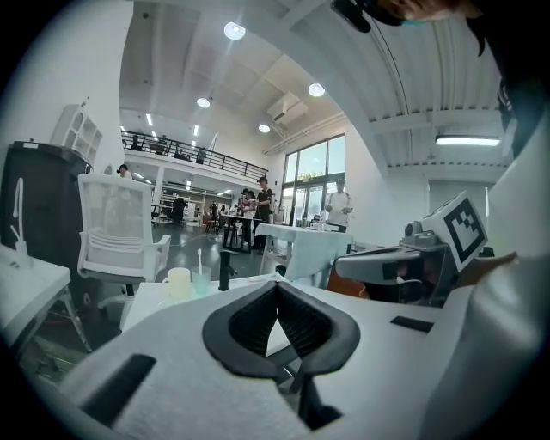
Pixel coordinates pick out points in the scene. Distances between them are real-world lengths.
Measured point to point, the spot at <301, 162> and the spot at <298, 147> are 2.5 ft apart.
In the real scene, the spot at <359, 235> and the spot at <359, 189> are separated by 4.5 ft, point to point.
Comparing how far the spot at <359, 189> and the spot at <298, 147> are from the camera, the farther is the spot at <298, 147>.
In camera coordinates, the spot at <293, 116> has a depth of 13.9 ft.
Of the spot at <359, 235> and the spot at <301, 162>, the camera is farther from the spot at <301, 162>.
The depth of the spot at <314, 142> is 15.9 ft.
The spot at <180, 151> sits 14.5 ft from the camera.
